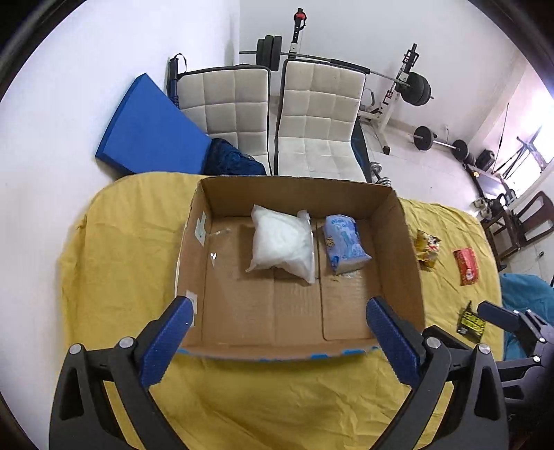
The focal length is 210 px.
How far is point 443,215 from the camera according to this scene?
0.461 m

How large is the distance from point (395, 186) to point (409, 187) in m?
0.164

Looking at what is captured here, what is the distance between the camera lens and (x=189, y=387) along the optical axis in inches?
9.74

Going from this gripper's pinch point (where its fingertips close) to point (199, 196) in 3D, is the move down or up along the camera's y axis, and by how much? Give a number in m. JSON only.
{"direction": "up", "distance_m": 0.093}

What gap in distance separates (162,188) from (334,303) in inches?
16.37

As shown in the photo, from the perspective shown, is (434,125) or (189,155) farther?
(434,125)

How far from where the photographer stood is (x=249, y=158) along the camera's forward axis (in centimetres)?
85.7

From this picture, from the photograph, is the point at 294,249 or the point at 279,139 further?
the point at 279,139

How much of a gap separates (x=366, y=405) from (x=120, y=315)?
0.458 meters

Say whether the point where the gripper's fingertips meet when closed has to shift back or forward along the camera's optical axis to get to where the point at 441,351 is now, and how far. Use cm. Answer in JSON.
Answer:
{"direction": "back", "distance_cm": 7.5}

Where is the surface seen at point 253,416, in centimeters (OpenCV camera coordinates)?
(-3.8, 28.6, 24.0)

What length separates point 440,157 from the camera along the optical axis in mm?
1847

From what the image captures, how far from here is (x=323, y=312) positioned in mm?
325

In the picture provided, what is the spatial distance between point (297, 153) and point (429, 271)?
2.496ft

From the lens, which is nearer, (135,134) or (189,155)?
(135,134)

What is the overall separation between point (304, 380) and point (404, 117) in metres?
2.572

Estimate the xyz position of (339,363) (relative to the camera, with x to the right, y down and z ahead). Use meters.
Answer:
(0.101, 0.214, 0.293)

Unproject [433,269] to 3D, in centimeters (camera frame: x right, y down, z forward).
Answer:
(35.7, 8.1, 38.7)

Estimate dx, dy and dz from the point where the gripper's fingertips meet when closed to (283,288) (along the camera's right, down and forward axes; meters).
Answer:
(0.008, 0.055, 0.211)

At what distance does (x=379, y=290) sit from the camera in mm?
346

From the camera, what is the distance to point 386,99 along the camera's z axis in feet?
4.968

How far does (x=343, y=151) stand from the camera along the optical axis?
97.7 cm

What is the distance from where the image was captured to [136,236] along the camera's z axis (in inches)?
13.52

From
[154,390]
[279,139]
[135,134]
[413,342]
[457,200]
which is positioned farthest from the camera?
[457,200]

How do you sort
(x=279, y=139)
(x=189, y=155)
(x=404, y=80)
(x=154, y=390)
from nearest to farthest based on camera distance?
1. (x=154, y=390)
2. (x=189, y=155)
3. (x=279, y=139)
4. (x=404, y=80)

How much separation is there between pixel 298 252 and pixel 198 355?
201mm

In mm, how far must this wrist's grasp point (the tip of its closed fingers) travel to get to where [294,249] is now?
187
